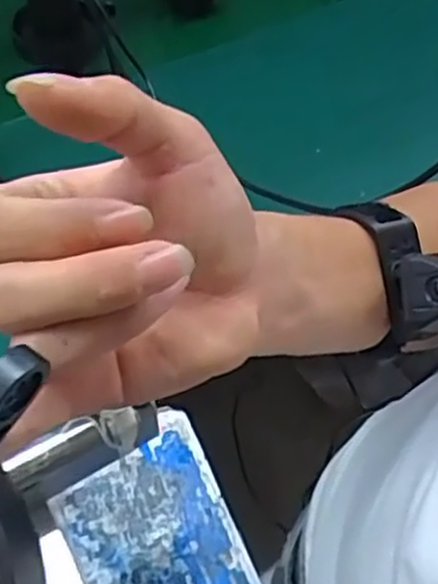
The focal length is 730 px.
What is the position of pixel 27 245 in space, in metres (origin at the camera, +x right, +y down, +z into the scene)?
(-0.052, -0.013, 0.205)

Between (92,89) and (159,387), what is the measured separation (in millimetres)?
102

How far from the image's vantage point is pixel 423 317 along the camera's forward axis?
302 mm

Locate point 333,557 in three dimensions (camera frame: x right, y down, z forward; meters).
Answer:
(0.070, 0.156, 0.454)

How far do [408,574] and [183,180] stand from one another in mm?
211

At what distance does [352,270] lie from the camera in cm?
31.6

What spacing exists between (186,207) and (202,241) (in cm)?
1.2

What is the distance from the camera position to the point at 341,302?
0.31 meters

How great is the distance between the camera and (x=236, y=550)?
0.59 m

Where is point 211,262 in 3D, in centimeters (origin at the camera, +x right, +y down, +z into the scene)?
(-0.2, -1.0, 24.3)

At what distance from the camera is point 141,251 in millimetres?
206

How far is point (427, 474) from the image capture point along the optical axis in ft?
1.13

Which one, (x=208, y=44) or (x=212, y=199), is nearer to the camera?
(x=212, y=199)

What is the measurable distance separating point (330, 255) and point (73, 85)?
0.483 ft

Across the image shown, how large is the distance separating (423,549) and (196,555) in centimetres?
30.4

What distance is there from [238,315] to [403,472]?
0.17 m

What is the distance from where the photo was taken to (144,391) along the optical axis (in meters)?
0.25

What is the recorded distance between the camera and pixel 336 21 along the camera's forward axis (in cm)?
89.9

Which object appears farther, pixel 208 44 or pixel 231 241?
pixel 208 44

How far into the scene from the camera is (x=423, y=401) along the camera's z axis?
406mm
